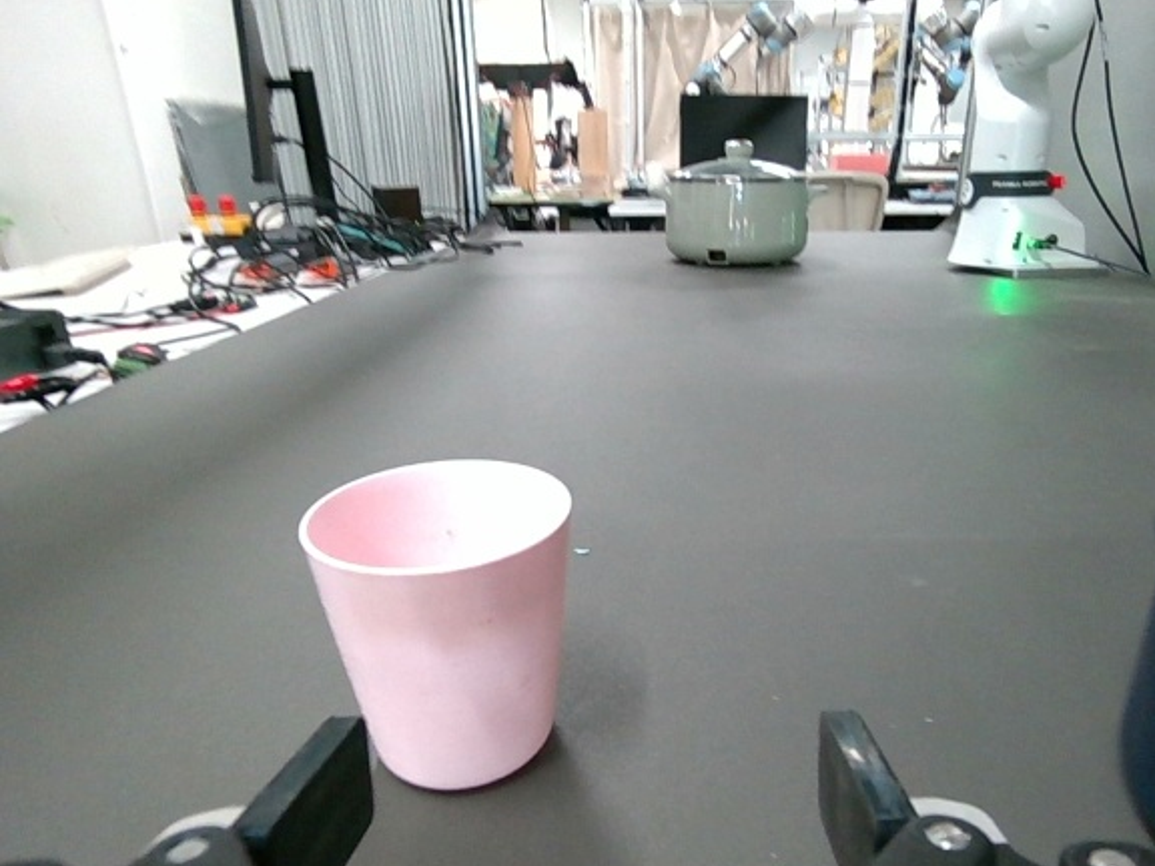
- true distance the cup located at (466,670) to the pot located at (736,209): 45.3 inches
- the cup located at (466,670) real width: 2.6 inches
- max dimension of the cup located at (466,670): 4.0 inches
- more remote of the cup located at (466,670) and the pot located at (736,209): the pot
